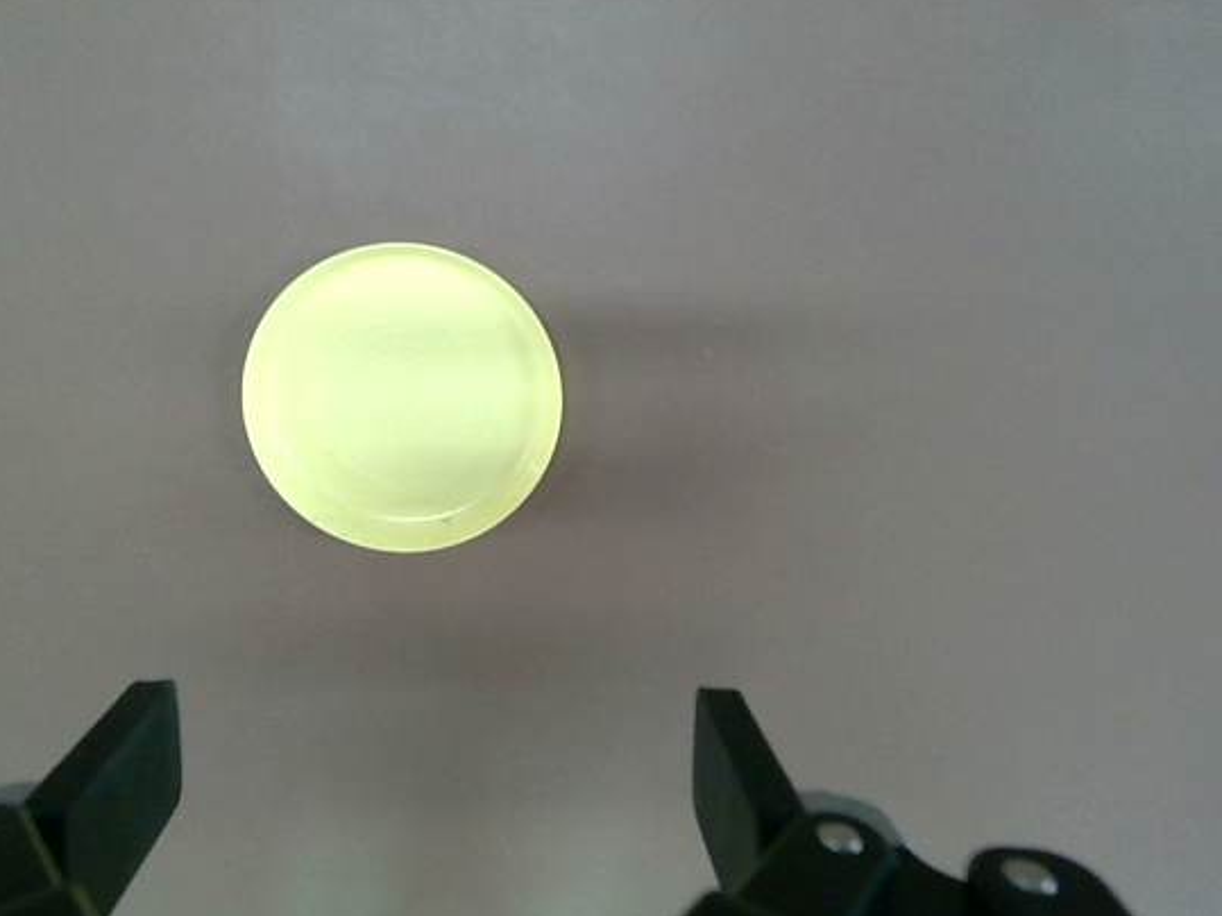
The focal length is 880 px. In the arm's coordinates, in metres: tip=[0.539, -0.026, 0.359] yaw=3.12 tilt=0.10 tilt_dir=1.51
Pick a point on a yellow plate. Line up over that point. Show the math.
Yellow plate: pixel (402, 382)
Going straight down, the gripper lands at: (479, 355)
Offset right in the picture ~ -0.046 m
Offset up in the picture ~ -0.015 m
Picture right, in the arm's axes = (cos(yaw), sin(yaw)) = (cos(3.12), sin(3.12)) = (-1.000, 0.022)
Picture up, in the arm's axes = (-sin(yaw), cos(yaw)) = (-0.022, -1.000)
Move = offset right * picture right + offset up * picture up = -0.046 * (-1.000, 0.022) + (-0.015) * (-0.022, -1.000) = (0.046, 0.014) m
New position = tip + move = (0.539, -0.026) + (0.046, 0.014) = (0.585, -0.012) m
Length of the move = sqrt(0.046**2 + 0.014**2) = 0.048 m
Lined up already (within 0.02 m)? 0.048 >= 0.02, so no
